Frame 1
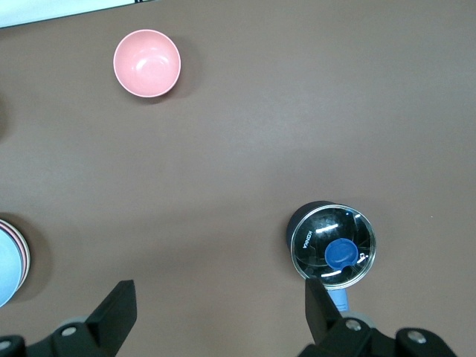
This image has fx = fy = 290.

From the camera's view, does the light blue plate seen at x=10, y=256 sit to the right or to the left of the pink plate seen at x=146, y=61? left
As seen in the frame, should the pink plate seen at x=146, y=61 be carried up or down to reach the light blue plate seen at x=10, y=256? down
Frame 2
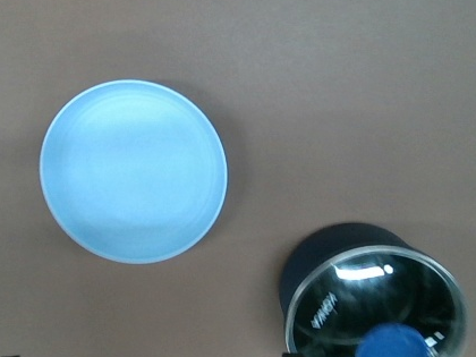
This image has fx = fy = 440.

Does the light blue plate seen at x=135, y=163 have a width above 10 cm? yep
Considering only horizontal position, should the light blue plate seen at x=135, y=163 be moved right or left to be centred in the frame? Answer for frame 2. right
